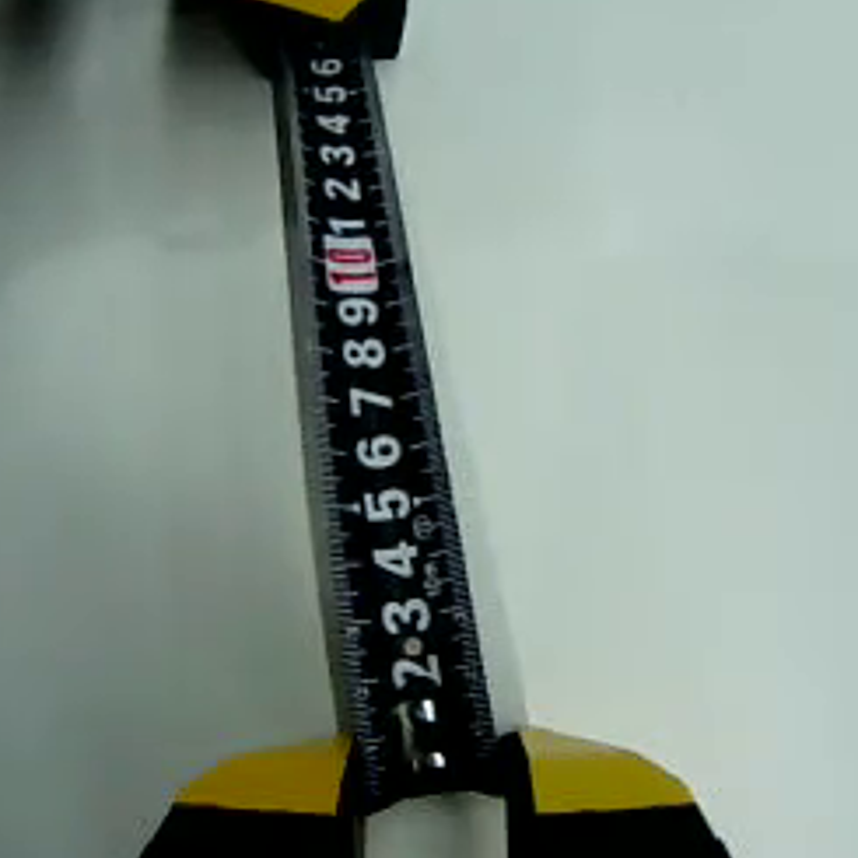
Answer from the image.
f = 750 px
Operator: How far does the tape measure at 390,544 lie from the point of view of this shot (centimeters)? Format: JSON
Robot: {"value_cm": 12.5}
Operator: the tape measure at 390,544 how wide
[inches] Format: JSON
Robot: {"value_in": 0.9}
